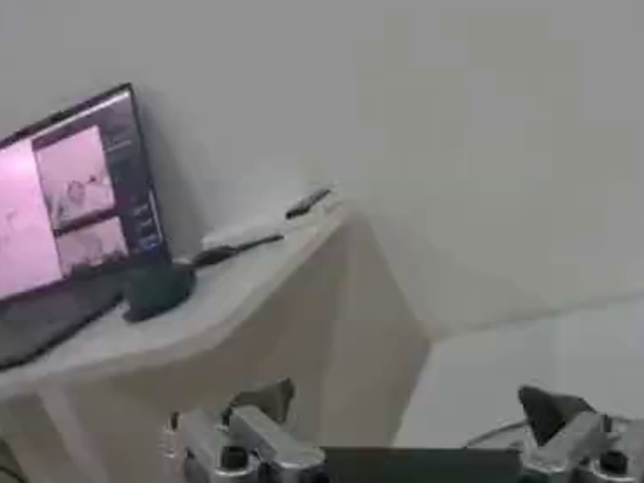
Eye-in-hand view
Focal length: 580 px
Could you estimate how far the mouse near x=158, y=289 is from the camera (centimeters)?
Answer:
58.1cm
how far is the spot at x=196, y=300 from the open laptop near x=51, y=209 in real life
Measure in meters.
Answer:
0.442m
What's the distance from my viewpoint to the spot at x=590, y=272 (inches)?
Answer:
26.0in
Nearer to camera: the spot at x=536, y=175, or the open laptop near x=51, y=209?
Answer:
the spot at x=536, y=175
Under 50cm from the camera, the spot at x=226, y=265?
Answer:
no
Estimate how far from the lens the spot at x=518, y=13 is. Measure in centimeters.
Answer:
61.0cm
